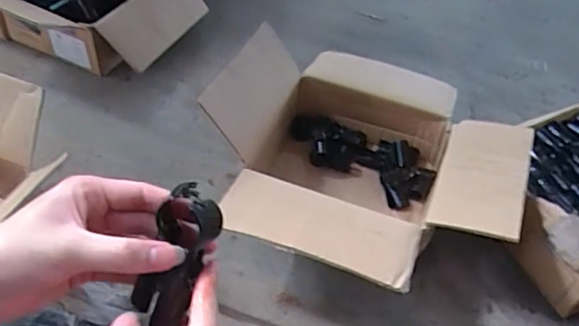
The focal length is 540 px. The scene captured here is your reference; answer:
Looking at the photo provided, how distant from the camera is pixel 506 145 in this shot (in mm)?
924

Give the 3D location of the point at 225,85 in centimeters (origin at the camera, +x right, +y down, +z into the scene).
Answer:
(-10.8, -13.1, 91.0)

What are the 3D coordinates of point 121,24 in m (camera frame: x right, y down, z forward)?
(-0.381, -0.313, 1.221)

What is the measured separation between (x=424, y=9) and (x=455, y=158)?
75.2cm

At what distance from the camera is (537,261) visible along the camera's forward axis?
36.26 inches

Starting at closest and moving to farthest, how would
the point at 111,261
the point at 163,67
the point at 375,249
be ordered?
1. the point at 111,261
2. the point at 375,249
3. the point at 163,67

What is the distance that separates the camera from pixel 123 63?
4.143ft

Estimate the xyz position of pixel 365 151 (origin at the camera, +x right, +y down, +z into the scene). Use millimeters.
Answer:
(153, -24, 1085)

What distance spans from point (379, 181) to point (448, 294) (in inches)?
9.89

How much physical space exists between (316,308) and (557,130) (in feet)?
1.986

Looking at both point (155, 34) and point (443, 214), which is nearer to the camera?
point (443, 214)

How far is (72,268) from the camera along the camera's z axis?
32.3cm

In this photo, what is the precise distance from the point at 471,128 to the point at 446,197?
0.178m

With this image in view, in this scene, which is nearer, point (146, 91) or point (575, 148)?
point (575, 148)

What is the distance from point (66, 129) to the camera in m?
1.213

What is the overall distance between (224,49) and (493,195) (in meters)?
0.798

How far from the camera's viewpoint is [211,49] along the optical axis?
137.5 cm

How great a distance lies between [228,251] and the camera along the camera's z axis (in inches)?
36.59

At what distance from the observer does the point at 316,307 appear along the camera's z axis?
0.899 m

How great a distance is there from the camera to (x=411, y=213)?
1012 millimetres

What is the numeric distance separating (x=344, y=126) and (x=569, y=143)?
17.20 inches

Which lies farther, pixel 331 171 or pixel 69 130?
pixel 69 130

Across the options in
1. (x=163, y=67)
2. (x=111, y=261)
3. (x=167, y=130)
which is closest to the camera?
(x=111, y=261)
